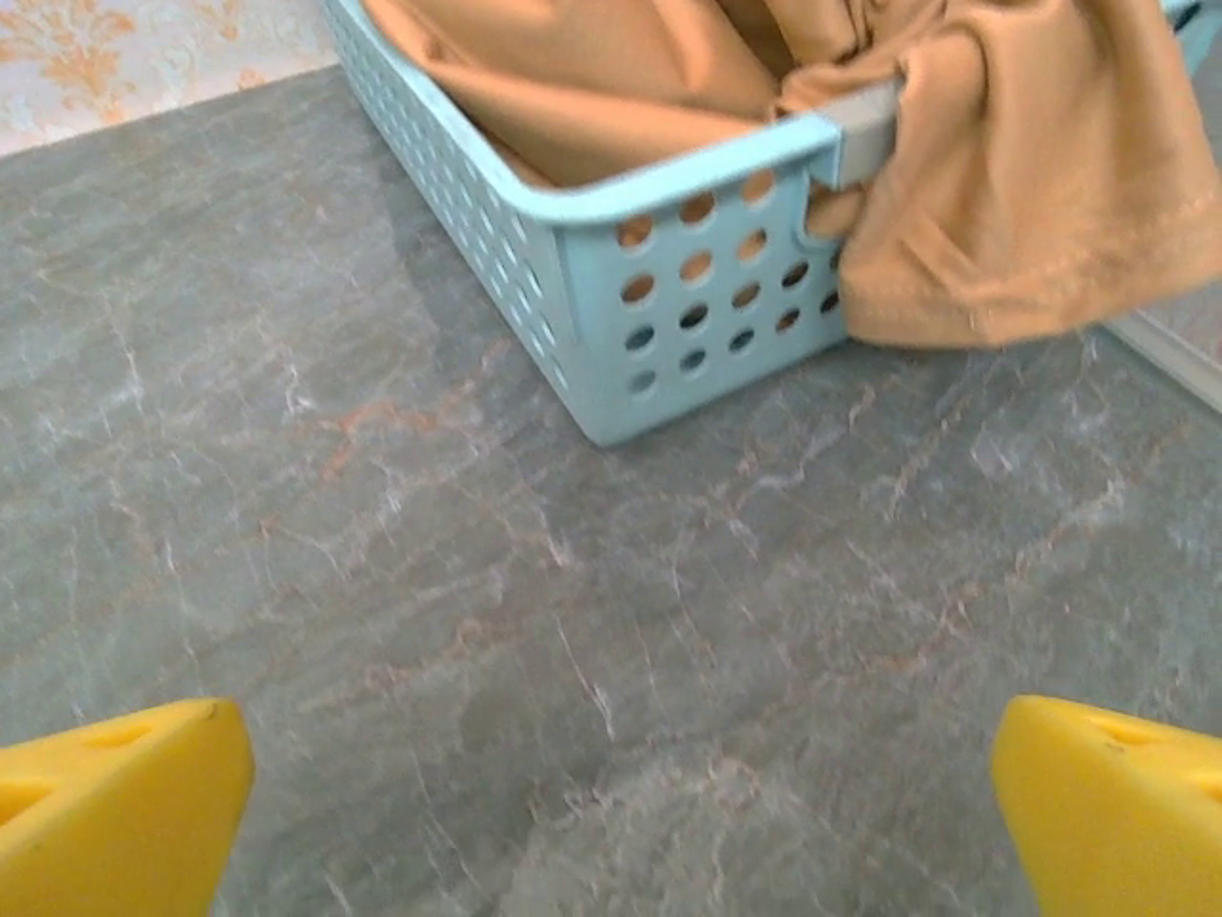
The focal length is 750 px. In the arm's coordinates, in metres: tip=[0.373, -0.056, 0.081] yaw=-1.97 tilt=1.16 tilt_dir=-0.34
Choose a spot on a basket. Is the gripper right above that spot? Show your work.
Basket: pixel (669, 268)
Where the gripper would land: (661, 853)
Gap right in the picture: about 0.010 m
Gap up in the picture: about 0.100 m
Picture right, in the arm's axes = (cos(yaw), sin(yaw)) = (cos(-1.97), sin(-1.97)) = (-0.389, -0.921)
Picture up, in the arm's axes = (-sin(yaw), cos(yaw)) = (0.921, -0.389)
Move = gap right * picture right + gap up * picture up = 0.010 * (-0.389, -0.921) + 0.100 * (0.921, -0.389) = (0.088, -0.048) m
Target = tip + move = (0.373, -0.056) + (0.088, -0.048) = (0.461, -0.104) m
Distance to move = sqrt(0.088^2 + (-0.048)^2) = 0.100 m
Lined up (within 0.02 m)? 0.100 >= 0.02, so no
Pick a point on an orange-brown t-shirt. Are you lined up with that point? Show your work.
Orange-brown t-shirt: pixel (993, 172)
Where the gripper would land: (661, 853)
Gap right in the picture: about 0.077 m
Gap up in the picture: about 0.107 m
Picture right, in the arm's axes = (cos(yaw), sin(yaw)) = (cos(-1.97), sin(-1.97)) = (-0.389, -0.921)
Picture up, in the arm's axes = (-sin(yaw), cos(yaw)) = (0.921, -0.389)
Move = gap right * picture right + gap up * picture up = 0.077 * (-0.389, -0.921) + 0.107 * (0.921, -0.389) = (0.069, -0.113) m
Target = tip + move = (0.373, -0.056) + (0.069, -0.113) = (0.442, -0.169) m
Distance to move = sqrt(0.069^2 + (-0.113)^2) = 0.132 m
Lined up (within 0.02 m)? 0.132 >= 0.02, so no
